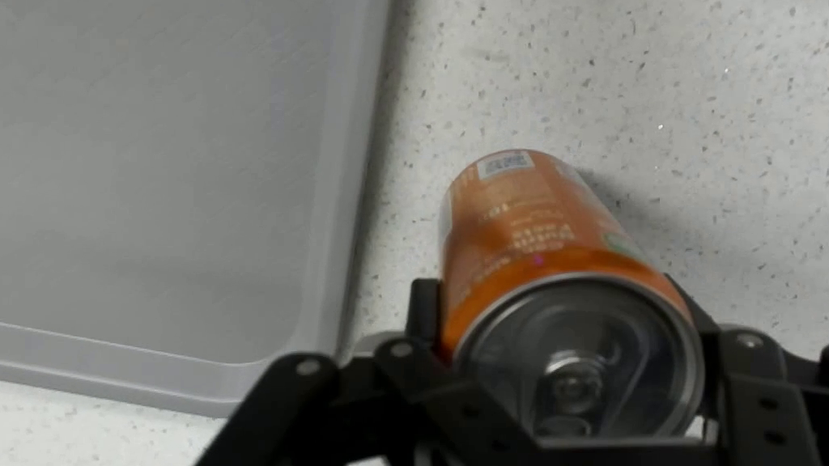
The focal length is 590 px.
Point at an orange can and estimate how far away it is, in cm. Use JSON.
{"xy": [568, 330], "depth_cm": 13.2}
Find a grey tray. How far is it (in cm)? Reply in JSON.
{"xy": [140, 91], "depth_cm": 22.9}
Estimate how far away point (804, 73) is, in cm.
22.0
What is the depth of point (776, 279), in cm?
25.6
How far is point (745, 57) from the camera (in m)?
0.219
